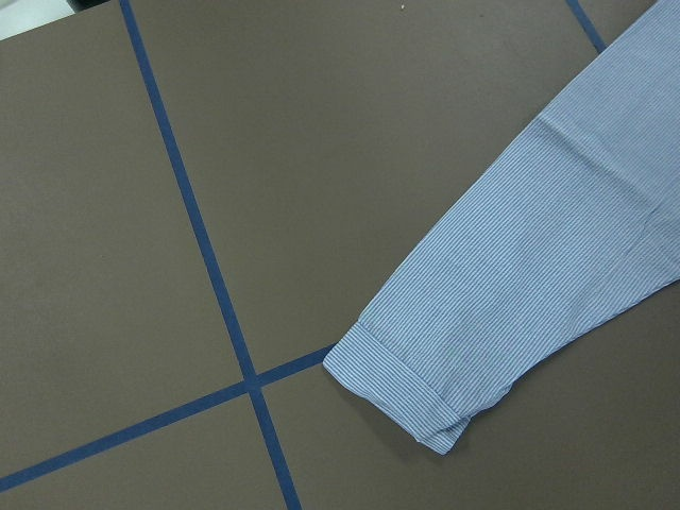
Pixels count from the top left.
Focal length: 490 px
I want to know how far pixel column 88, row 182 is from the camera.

0.436 metres.

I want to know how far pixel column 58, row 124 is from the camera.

0.451 metres.

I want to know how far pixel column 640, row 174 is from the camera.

0.422 metres.

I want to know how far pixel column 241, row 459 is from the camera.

0.375 metres.

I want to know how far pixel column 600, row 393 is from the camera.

0.379 metres.

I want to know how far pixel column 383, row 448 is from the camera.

0.374 metres.

